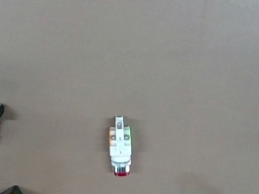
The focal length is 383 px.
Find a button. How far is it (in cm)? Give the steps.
Pixel: (121, 143)
Edges: (120, 116), (120, 175)
Span in the image = 175 - 116 = 59 px
Actual span ≈ 8.4 cm
Depth = focal length * actual span / span in the image = 383 * 8.4 / 59 = 54.5 cm
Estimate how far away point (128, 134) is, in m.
0.540
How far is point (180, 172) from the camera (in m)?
0.571
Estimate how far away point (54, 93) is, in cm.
55.7
